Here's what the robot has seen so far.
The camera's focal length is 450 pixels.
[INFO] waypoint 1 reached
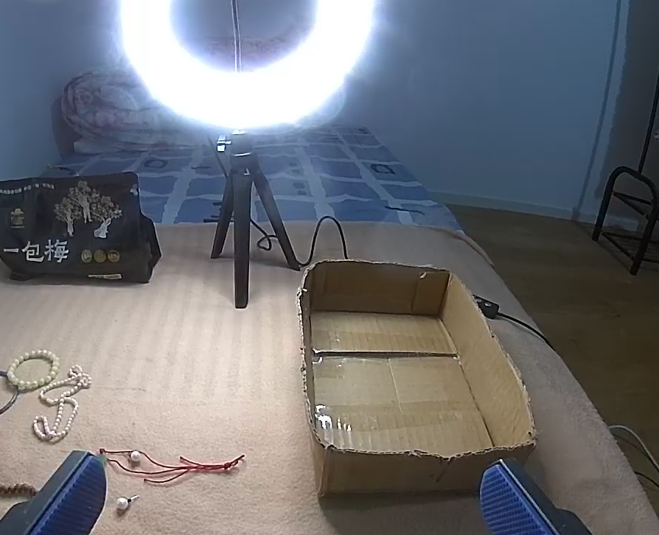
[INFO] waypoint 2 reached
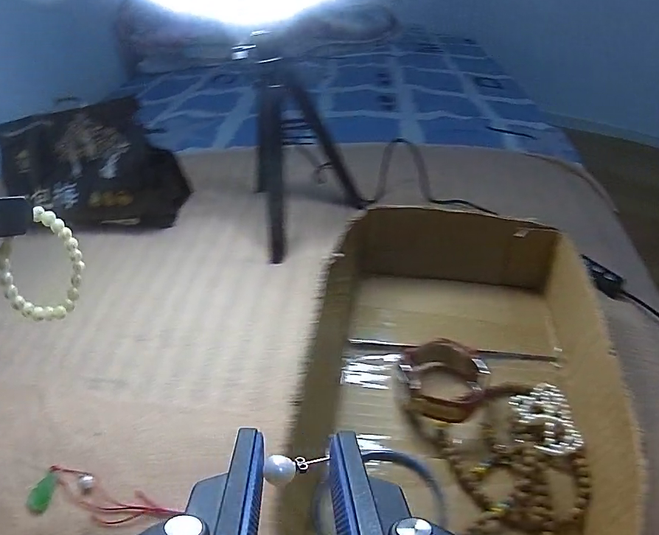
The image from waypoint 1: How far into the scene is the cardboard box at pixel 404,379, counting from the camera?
about 0.424 m
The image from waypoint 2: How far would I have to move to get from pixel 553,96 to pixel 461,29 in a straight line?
about 0.445 m
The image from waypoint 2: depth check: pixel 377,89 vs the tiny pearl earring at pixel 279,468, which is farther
pixel 377,89
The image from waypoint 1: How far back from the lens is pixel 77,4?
about 1.132 m
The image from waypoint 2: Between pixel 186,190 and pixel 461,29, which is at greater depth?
pixel 461,29
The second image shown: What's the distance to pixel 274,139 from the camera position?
about 0.385 m
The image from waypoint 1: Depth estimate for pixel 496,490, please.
about 0.096 m
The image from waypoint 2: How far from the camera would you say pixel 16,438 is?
about 0.258 m
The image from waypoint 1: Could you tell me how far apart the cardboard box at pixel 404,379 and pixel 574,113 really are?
about 1.972 m
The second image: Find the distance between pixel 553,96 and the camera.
about 1.518 m
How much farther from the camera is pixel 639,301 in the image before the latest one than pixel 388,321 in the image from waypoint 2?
1.063 m
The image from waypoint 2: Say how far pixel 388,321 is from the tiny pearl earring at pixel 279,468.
about 0.222 m
